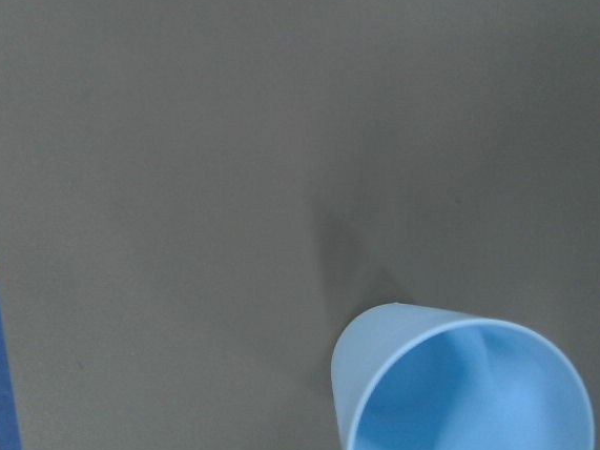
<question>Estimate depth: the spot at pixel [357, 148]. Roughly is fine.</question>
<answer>About 222 millimeters</answer>
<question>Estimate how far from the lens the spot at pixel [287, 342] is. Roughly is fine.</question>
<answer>About 222 millimeters</answer>
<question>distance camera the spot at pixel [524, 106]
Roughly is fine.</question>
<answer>About 231 millimeters</answer>
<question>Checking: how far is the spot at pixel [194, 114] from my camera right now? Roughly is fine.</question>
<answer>About 213 millimeters</answer>
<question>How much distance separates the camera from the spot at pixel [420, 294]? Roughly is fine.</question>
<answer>About 228 millimeters</answer>
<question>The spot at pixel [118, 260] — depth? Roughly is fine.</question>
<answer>About 212 millimeters</answer>
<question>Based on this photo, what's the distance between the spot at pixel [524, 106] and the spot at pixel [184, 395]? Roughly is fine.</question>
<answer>About 207 millimeters</answer>
